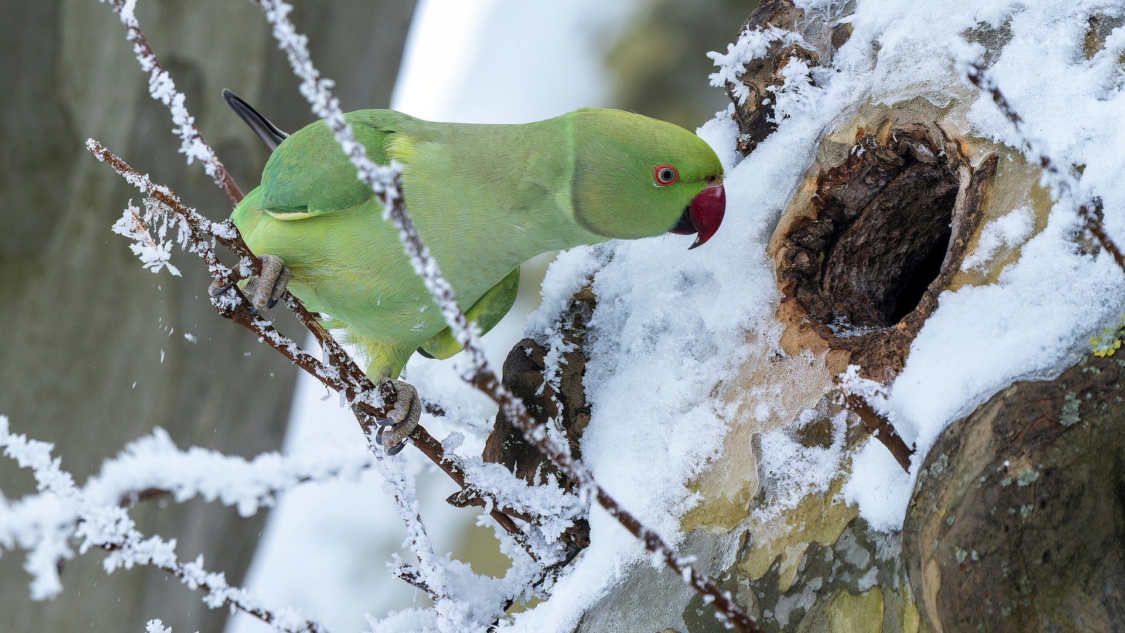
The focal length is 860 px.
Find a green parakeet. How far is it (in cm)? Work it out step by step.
Position in the image: (464, 212)
Edges: (251, 245), (720, 168)
Size in pixels = sqrt((720 - 251)^2 + (245 - 168)^2) = 475 px
Real size ≈ 15.0 cm
Depth = focal length * real size / size in pixels = 860 * 15.0 / 475 = 27.2 cm
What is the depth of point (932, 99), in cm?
23.7
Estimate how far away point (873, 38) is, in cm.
26.3
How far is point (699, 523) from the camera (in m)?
0.23
